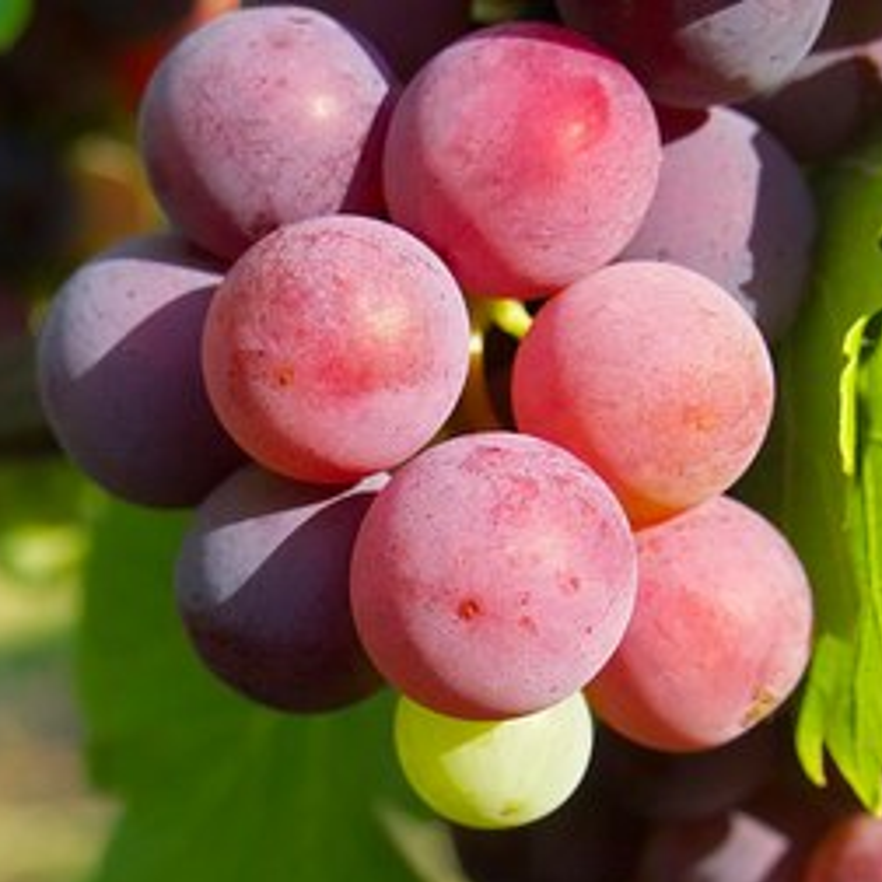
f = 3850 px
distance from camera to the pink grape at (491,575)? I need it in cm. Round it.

20 cm.

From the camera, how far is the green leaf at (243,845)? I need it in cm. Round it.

29 cm.

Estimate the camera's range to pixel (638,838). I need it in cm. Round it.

26 cm.

